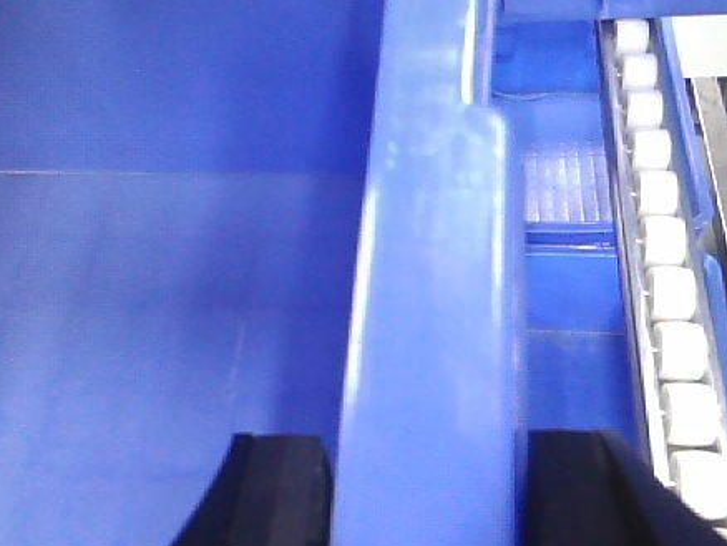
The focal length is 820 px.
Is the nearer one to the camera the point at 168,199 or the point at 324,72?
the point at 324,72

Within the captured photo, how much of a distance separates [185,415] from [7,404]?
0.064 meters

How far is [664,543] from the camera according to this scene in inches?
3.21

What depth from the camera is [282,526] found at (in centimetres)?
9.2

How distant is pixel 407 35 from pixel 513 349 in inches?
2.58

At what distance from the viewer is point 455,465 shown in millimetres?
97

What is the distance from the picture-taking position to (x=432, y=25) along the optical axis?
5.71 inches

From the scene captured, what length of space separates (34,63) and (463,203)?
0.719ft

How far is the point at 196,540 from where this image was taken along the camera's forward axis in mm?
91

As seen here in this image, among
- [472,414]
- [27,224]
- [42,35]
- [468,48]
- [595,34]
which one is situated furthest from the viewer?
[595,34]

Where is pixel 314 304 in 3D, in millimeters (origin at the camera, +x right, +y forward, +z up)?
(-18, 304, -12)

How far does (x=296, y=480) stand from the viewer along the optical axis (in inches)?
3.93

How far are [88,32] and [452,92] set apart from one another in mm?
178

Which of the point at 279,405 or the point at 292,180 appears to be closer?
the point at 279,405

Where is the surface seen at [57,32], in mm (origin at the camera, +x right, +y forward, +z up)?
(-98, 272, 78)

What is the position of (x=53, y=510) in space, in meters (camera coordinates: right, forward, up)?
(-0.101, 0.278, -0.078)

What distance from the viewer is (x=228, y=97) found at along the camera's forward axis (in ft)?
0.954

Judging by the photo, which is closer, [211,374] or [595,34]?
[211,374]

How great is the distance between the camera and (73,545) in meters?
0.272

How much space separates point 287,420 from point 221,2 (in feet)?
0.451

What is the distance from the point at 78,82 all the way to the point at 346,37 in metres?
0.098

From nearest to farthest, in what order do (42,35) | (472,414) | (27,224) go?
(472,414) → (42,35) → (27,224)

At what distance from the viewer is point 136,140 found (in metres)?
0.319
